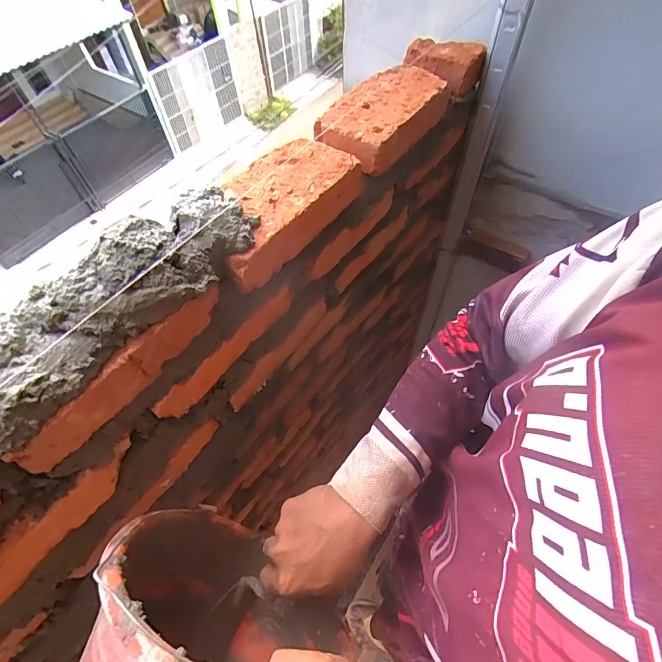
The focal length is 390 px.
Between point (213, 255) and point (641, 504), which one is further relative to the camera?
point (213, 255)

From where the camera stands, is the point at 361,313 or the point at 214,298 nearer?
the point at 214,298

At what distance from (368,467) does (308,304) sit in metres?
0.23

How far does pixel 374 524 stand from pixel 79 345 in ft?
0.90

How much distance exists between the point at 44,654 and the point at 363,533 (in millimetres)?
386

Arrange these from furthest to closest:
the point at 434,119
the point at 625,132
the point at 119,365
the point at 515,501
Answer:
the point at 625,132
the point at 434,119
the point at 119,365
the point at 515,501

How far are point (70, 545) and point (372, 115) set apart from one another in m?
0.56

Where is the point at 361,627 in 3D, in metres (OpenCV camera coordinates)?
(0.092, 0.903, 1.202)

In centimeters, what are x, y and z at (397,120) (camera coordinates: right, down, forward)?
(8.1, -25.6, 48.1)

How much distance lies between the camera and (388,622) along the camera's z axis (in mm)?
482

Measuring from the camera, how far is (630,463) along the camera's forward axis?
6.95 inches

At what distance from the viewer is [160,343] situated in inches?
12.83

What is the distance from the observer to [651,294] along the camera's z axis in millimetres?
216

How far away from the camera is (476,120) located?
0.67m

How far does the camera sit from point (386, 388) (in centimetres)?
128.4

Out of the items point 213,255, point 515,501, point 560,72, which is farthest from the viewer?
point 560,72

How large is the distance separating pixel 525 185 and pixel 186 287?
69.8 centimetres

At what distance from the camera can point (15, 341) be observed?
27.4cm

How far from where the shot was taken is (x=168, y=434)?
1.355ft

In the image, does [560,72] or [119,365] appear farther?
[560,72]

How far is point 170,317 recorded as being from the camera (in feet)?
1.06

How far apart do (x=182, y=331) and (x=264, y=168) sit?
0.687 ft

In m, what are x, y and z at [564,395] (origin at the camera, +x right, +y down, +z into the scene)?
(0.133, 0.036, 0.224)
